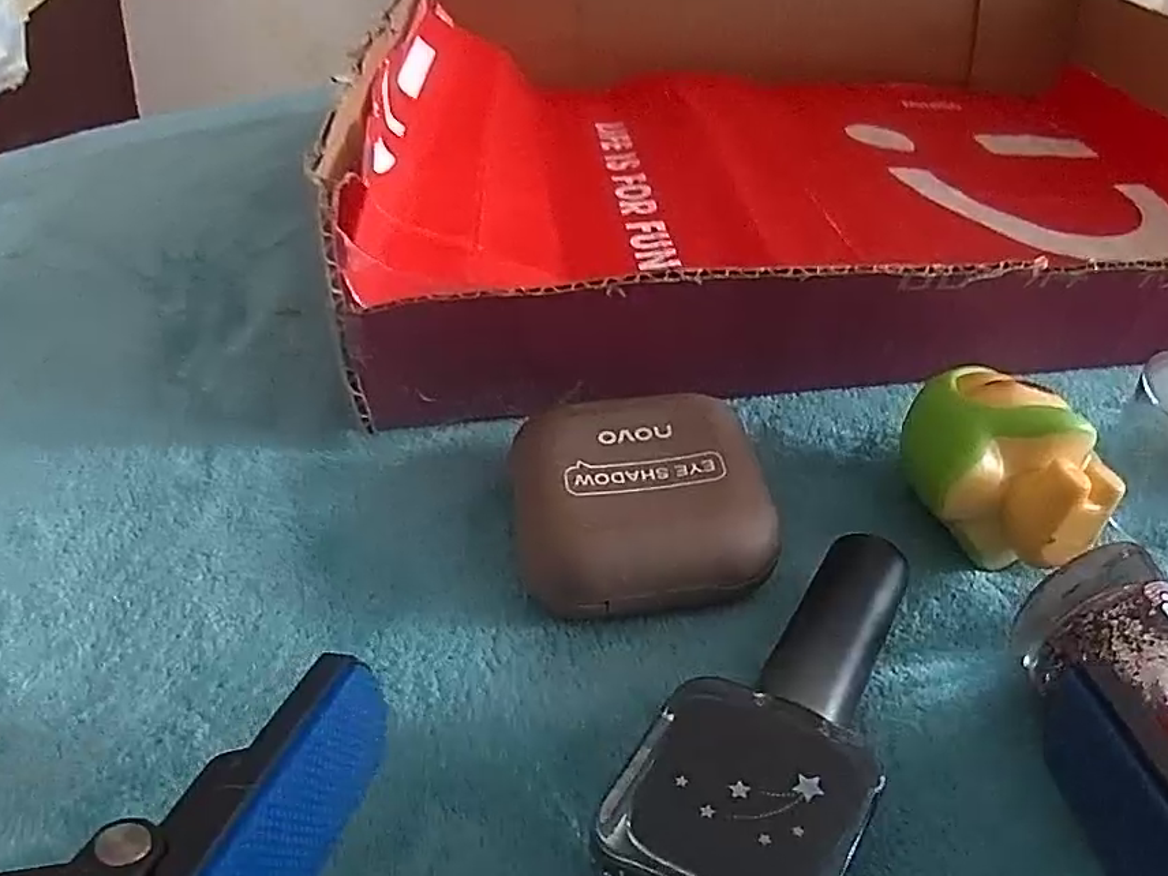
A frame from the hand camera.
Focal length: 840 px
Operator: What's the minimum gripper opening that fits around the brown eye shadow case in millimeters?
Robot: 47 millimetres.
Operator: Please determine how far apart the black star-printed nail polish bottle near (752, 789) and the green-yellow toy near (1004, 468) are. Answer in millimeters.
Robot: 78 millimetres.
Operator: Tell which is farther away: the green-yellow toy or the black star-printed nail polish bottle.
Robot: The green-yellow toy.
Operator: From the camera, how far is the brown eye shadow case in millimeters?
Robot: 147 millimetres.
